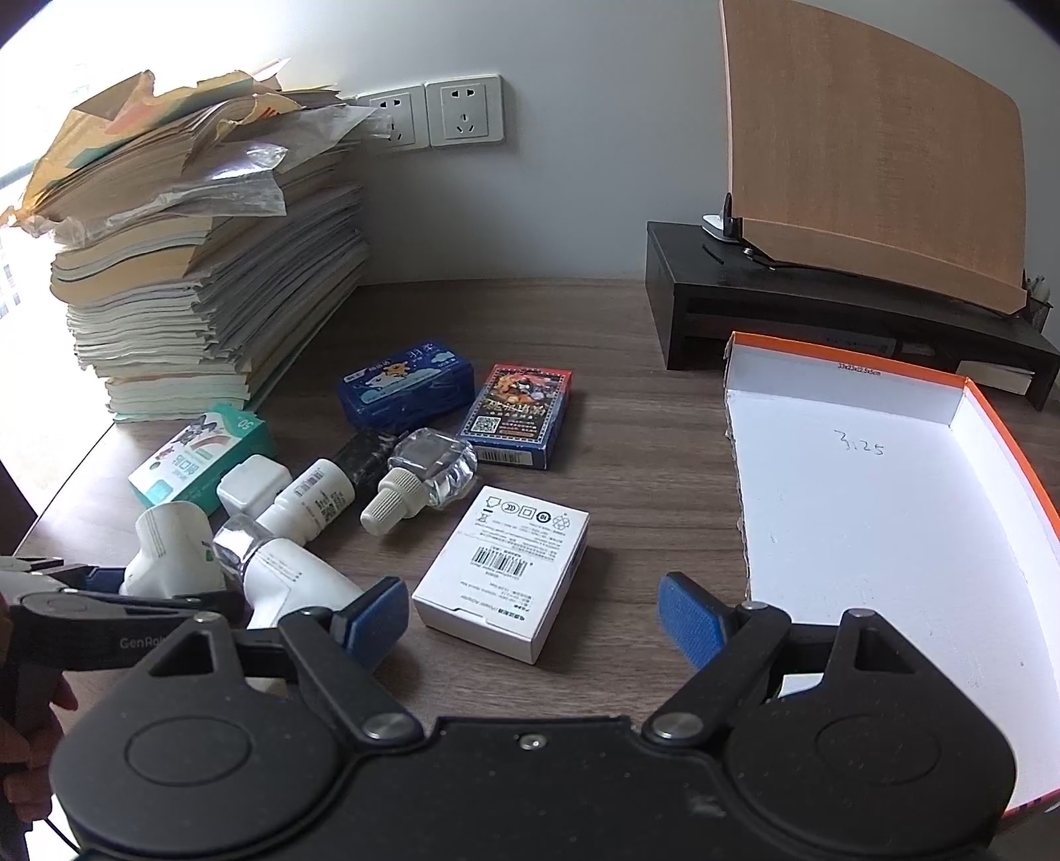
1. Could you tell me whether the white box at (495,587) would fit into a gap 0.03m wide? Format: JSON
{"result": false}
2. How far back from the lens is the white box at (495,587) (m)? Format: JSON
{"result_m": 0.213}
